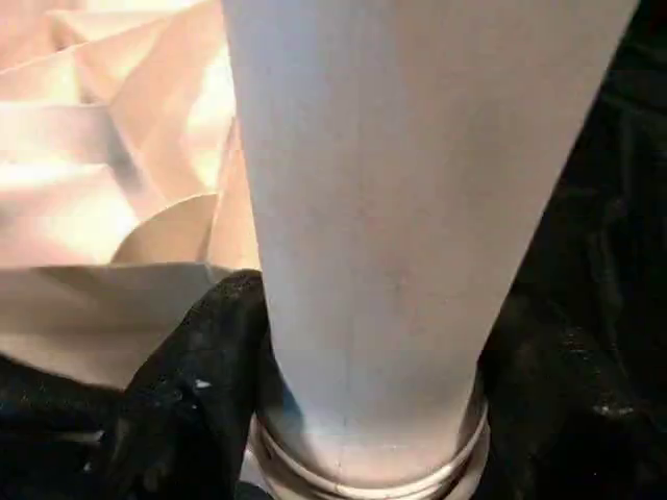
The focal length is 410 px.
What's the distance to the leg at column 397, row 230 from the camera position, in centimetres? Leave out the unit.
5.2
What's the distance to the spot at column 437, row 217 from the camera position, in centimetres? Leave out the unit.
5.0
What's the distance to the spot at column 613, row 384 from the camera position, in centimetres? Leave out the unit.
6.3
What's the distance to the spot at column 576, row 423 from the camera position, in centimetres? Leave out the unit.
6.3
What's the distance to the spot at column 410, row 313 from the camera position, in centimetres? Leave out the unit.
6.1
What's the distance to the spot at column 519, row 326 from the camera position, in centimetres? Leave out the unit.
7.8
